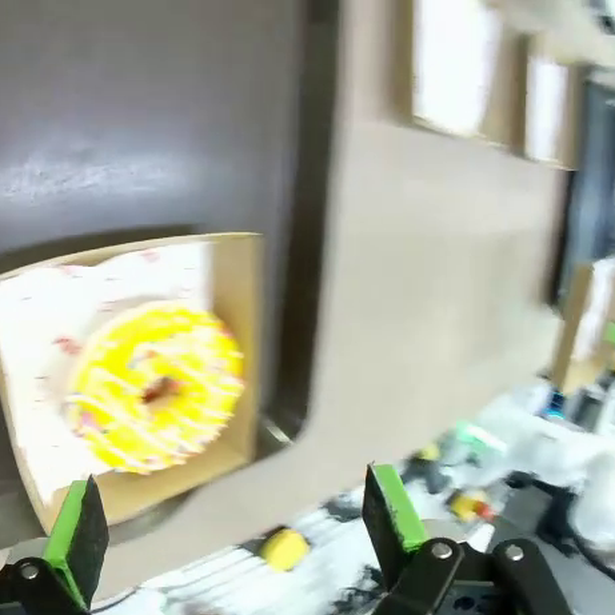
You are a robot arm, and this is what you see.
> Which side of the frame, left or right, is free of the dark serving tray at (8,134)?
right
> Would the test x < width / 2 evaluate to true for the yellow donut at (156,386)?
yes
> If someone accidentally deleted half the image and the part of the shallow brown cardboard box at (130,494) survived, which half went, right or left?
right
